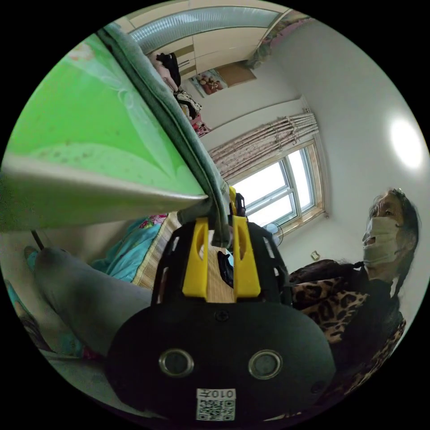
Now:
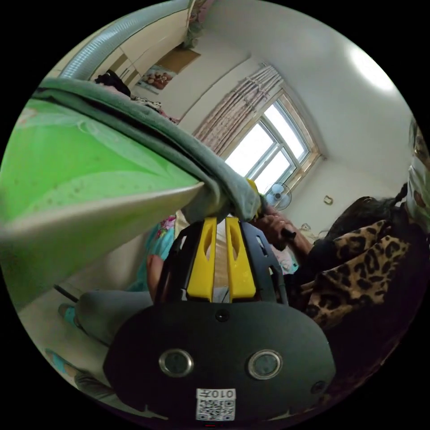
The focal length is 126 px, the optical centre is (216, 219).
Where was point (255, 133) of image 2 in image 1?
[271, 170]
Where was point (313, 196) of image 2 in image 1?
[302, 248]
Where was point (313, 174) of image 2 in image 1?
[310, 227]
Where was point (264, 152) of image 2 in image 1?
[273, 190]
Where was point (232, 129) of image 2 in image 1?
[253, 158]
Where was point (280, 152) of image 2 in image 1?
[287, 196]
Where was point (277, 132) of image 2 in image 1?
[292, 176]
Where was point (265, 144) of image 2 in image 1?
[277, 183]
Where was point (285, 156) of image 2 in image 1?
[290, 202]
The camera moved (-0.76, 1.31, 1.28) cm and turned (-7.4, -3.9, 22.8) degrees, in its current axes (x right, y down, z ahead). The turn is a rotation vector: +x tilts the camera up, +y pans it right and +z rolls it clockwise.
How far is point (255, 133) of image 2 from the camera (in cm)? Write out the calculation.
Match in image 1: (271, 170)
Lens distortion: too large to triangulate
Depth ≈ 222.1 cm
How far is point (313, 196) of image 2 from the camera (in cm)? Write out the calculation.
Match in image 1: (302, 248)
Lens distortion: too large to triangulate
Depth ≈ 236.7 cm
